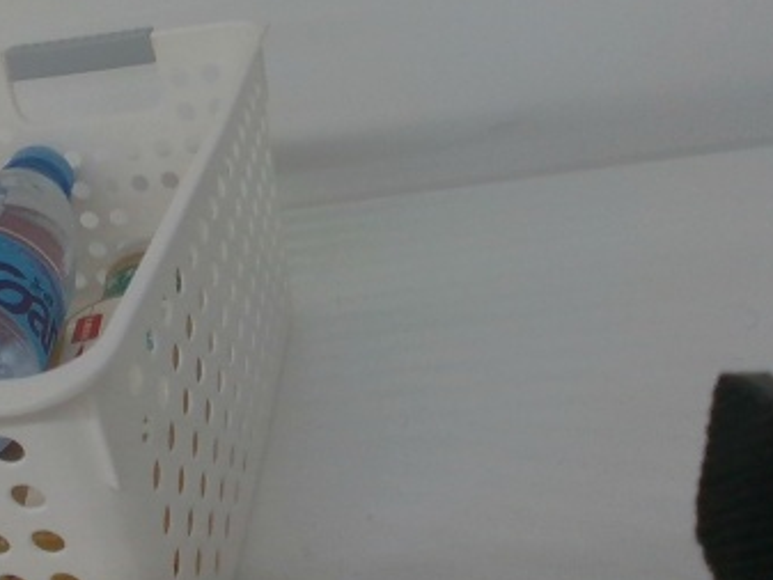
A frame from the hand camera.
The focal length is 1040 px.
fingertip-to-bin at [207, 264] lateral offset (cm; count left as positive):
+1.8
